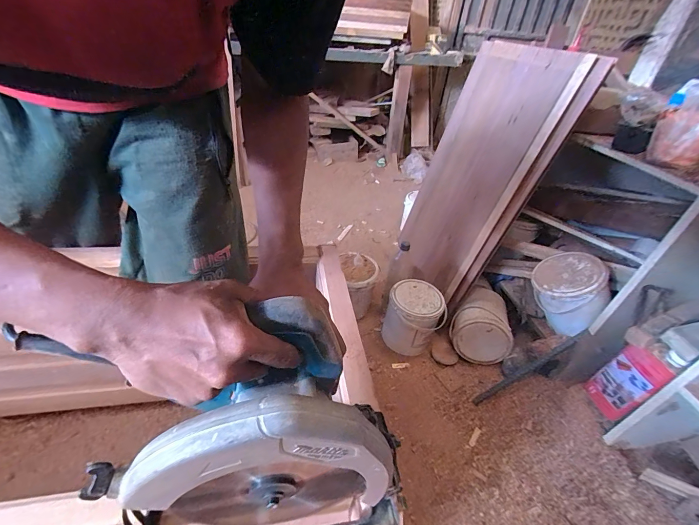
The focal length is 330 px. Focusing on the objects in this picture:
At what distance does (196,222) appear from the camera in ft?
1.607

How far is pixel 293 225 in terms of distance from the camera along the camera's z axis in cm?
38.5

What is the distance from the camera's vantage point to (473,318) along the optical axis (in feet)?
3.613

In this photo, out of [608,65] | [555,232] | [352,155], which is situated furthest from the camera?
[352,155]

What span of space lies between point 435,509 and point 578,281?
0.736 m

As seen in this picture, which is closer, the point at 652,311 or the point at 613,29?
the point at 652,311

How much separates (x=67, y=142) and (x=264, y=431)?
46.4 centimetres

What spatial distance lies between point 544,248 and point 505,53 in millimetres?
695

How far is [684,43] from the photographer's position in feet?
3.478

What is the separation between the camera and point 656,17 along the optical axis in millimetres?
1133

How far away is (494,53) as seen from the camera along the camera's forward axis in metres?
1.222

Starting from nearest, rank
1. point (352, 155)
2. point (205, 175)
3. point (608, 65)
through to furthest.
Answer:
1. point (205, 175)
2. point (608, 65)
3. point (352, 155)

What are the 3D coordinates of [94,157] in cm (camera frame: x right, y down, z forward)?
(-35.3, -14.5, 45.7)

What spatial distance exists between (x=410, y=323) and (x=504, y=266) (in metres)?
0.504

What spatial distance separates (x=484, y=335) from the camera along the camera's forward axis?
108.6 cm

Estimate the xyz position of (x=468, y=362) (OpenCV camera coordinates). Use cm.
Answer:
(41.2, 34.6, 113.9)

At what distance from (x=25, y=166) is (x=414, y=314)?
3.088 feet

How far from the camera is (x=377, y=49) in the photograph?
238.8 cm

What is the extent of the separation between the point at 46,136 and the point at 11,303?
342 mm

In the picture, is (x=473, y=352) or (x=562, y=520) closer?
(x=562, y=520)

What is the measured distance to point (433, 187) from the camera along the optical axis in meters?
1.468

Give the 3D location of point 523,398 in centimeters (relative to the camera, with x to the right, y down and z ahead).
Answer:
(53.8, 42.1, 102.0)

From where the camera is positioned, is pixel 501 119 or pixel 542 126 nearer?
pixel 542 126
